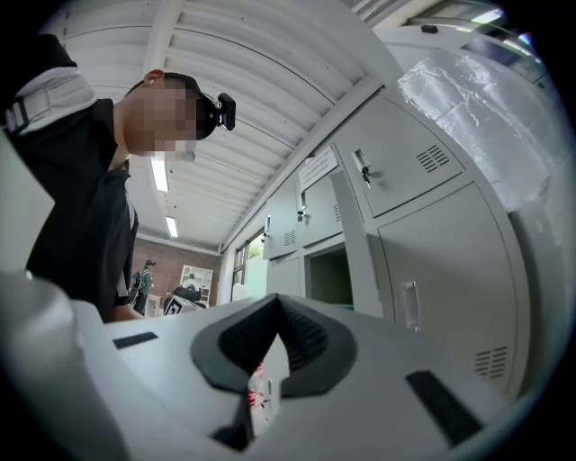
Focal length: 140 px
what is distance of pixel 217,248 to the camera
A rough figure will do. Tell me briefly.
Pixel 217,248 lies at roughly 470cm from the camera.
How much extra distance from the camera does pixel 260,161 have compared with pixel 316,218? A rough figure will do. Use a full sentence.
The distance from the camera to pixel 260,161 exceeds that to pixel 316,218 by 135cm.
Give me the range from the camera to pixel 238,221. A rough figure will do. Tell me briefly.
In this image, the depth of pixel 238,221 is roughly 333cm.
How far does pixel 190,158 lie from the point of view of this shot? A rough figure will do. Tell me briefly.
Pixel 190,158 lies at roughly 126cm from the camera.
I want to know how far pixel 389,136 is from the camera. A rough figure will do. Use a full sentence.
The distance between the camera and pixel 389,136 comes out to 32cm.
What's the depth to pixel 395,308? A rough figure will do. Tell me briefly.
The depth of pixel 395,308 is 23cm.
